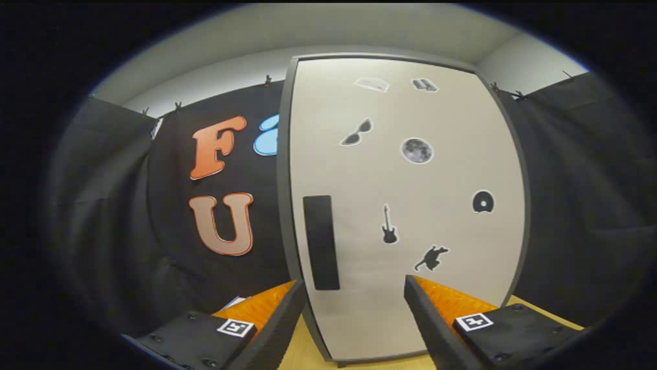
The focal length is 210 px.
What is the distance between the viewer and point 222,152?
0.754 m

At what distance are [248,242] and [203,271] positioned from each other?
1.035 feet

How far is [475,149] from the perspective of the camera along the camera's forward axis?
10.66 inches

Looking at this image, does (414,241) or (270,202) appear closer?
(414,241)

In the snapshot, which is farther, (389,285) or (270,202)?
(270,202)

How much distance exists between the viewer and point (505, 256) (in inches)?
9.82

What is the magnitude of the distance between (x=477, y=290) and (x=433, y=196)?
0.216 metres

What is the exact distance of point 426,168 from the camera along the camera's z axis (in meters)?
0.270

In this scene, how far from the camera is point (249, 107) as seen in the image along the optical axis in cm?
78.4

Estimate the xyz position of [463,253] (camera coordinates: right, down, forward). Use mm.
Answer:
(202, 114, 255)

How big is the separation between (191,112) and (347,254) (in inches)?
40.56

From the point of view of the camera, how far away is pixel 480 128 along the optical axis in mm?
275

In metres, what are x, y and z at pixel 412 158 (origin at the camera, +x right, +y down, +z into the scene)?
(0.113, -0.044, 0.273)

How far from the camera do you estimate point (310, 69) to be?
310 mm

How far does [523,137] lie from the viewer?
751mm

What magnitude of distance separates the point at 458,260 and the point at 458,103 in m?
0.294
